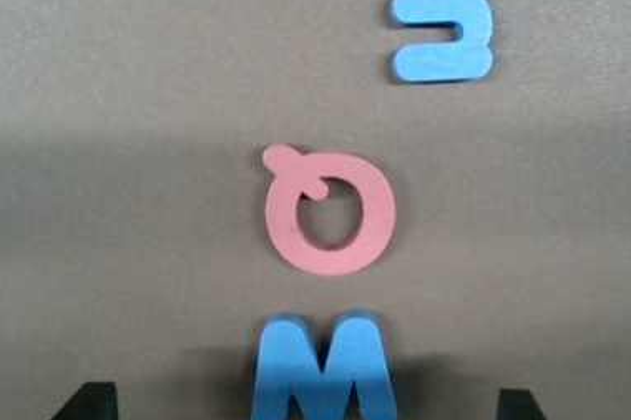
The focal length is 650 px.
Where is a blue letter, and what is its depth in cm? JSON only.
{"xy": [289, 372], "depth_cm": 16.8}
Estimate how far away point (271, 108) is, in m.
0.17
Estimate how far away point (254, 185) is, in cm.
16.7
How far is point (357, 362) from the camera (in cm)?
16.8
